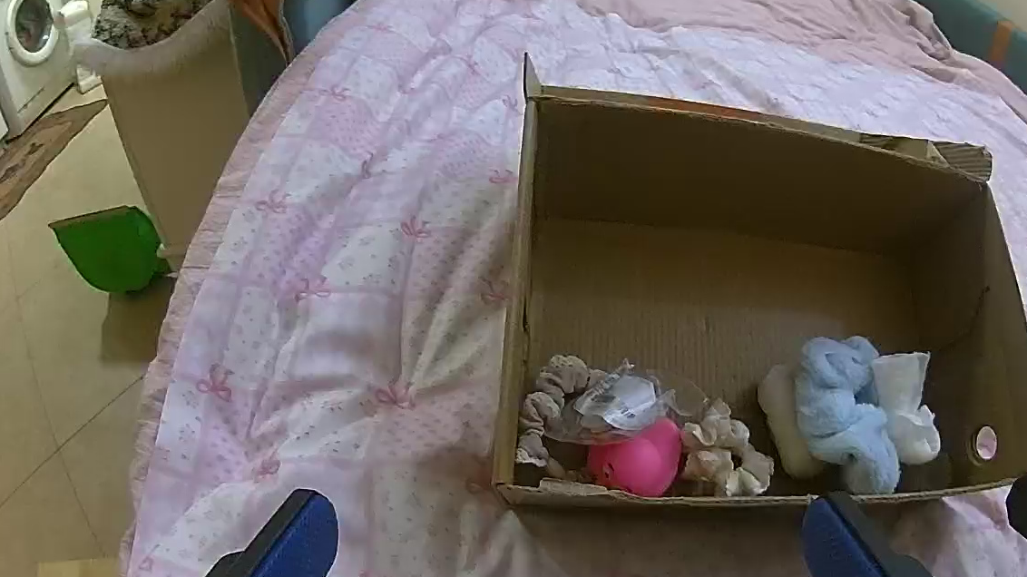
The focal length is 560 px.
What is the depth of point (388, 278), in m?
0.352
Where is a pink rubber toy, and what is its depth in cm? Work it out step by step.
Location: (644, 464)
Endpoints: (630, 438), (653, 498)
Span in the image = √((653 − 630)² + (498 − 438)²) = 64 px
True span ≈ 3.0 cm
Distance = focal length × true span / span in the image = 560 × 3.0 / 64 = 26.2 cm
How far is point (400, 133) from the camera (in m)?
0.444
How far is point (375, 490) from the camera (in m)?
0.259
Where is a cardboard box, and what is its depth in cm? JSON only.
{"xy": [689, 239], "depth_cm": 35.1}
